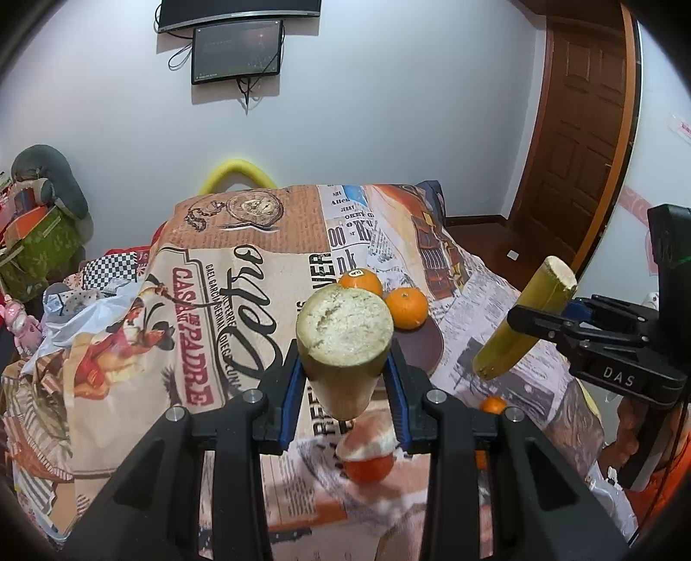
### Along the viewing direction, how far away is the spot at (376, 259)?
approx. 0.489 m

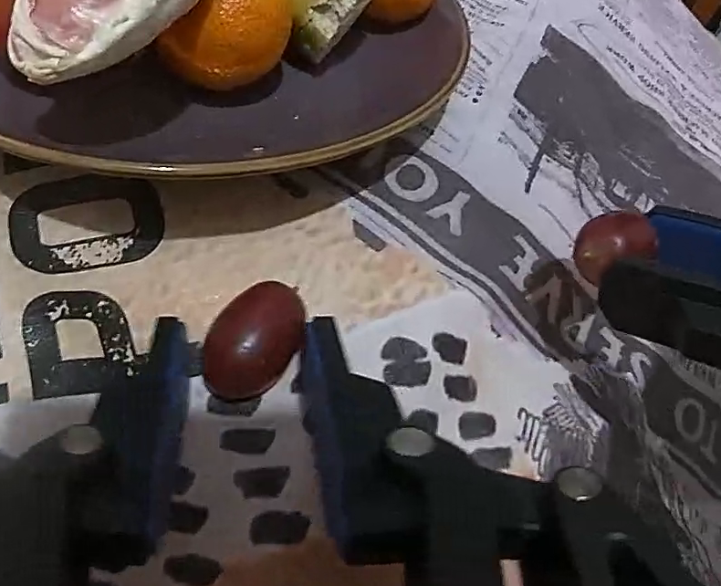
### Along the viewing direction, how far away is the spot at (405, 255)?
approx. 0.147 m

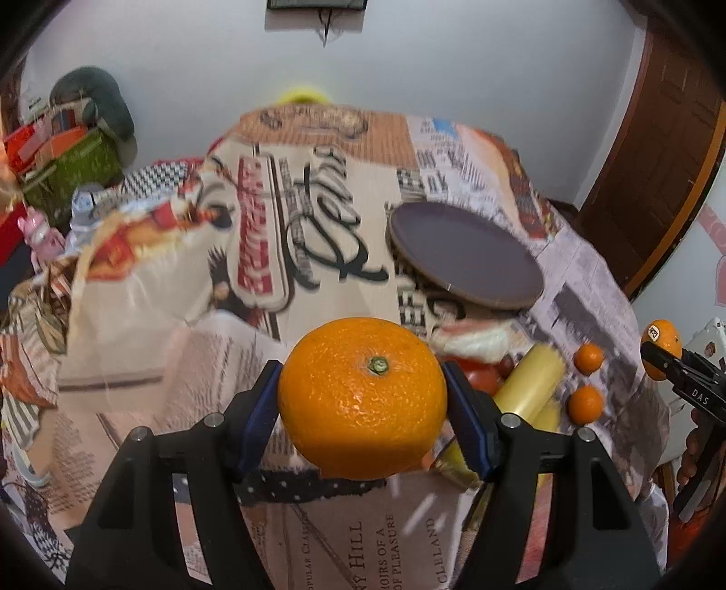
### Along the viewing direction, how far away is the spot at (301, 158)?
approx. 0.379 m

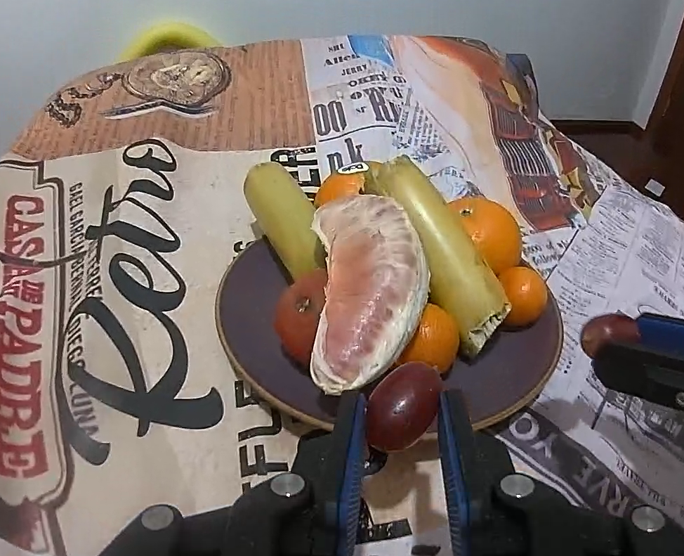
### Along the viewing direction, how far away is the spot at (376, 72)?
approx. 0.448 m

